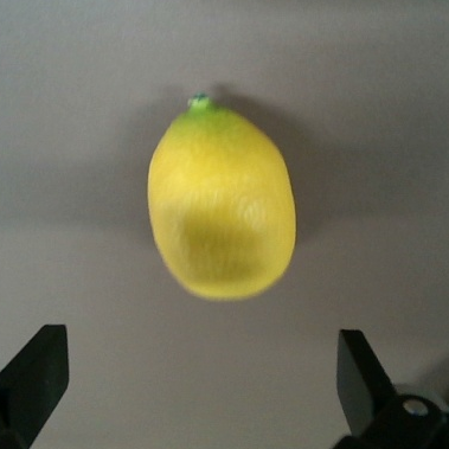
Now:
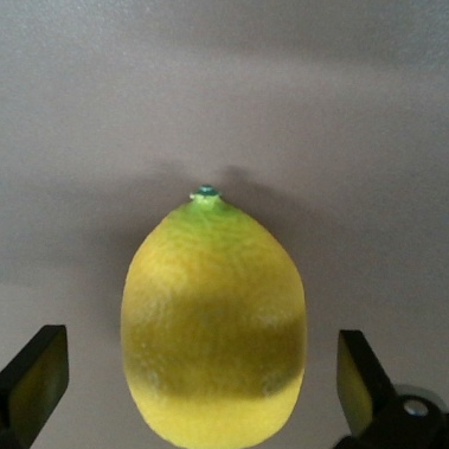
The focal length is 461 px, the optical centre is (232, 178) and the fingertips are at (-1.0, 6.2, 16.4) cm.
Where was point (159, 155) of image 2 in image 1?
[163, 81]
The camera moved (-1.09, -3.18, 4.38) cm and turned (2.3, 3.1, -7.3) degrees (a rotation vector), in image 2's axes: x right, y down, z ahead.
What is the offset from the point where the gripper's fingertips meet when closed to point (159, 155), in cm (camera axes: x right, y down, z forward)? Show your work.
In image 1: (163, 81)
Lens distortion: small
Without the rotation = (163, 81) rotated by (-2.3, -3.1, 7.3) degrees = (150, 90)
Parallax in y = 90 - 155 = -65 px
Pixels from centre = 90 - 178 = -88 px
Depth = (focal length * move down - pixels from centre * move ahead) / parallax = (461 * (-3.18) - (-88) * 4.38) / (-65) = (-1465.98 - (-385.44)) / (-65) = -1080.54 / (-65) = 16.6 cm
Right of the camera = (x - centre x) * depth / focal length = (159 - 232) * 16.6 / 461 = -2.6 cm
Down from the camera = (y - centre y) * depth / focal length = (155 - 178) * 16.6 / 461 = -0.8 cm
From the fingertips = (right, down, depth) - fingertips = (-2.6, -0.8, 16.6) - (-1.0, 6.2, 16.4) = (-1.6, -7.0, 0.2) cm
Between the fingers? no
